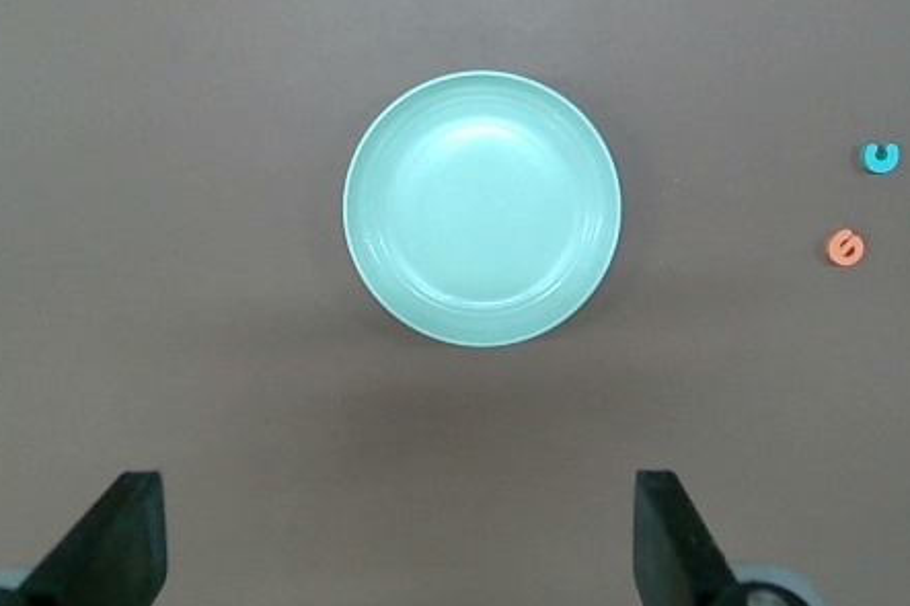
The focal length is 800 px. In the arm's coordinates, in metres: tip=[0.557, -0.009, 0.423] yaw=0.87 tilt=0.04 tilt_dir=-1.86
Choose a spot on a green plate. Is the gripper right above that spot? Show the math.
Green plate: at (483, 208)
Where the gripper would land: (461, 212)
Offset right in the image ~ 0.017 m
Offset up in the image ~ 0.002 m
Image right, in the arm's axes = (cos(yaw), sin(yaw)) = (cos(0.87), sin(0.87)) = (0.645, 0.764)
Image up, in the arm's axes = (-sin(yaw), cos(yaw)) = (-0.764, 0.645)
Move = offset right * image right + offset up * image up = 0.017 * (0.645, 0.764) + 0.002 * (-0.764, 0.645) = (0.009, 0.014) m
New position = tip + move = (0.557, -0.009) + (0.009, 0.014) = (0.566, 0.005) m
Length of the move = sqrt(0.009**2 + 0.014**2) = 0.017 m
Lined up (within 0.02 m)? 0.017 < 0.02, so yes
